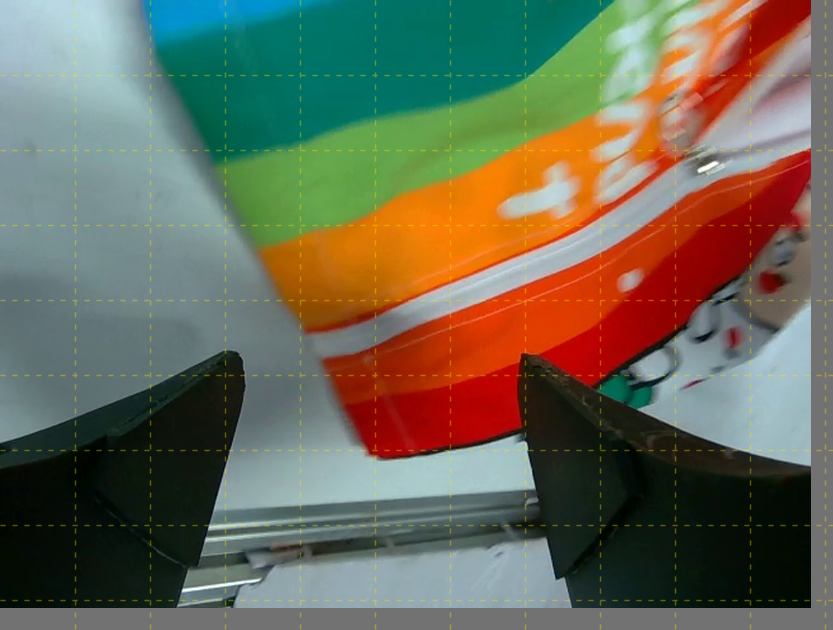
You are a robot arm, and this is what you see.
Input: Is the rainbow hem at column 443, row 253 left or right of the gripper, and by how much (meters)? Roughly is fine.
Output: right: 0.02
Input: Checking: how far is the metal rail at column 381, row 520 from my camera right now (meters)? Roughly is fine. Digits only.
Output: 0.27
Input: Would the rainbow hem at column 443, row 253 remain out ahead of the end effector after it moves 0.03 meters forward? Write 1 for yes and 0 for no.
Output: 1
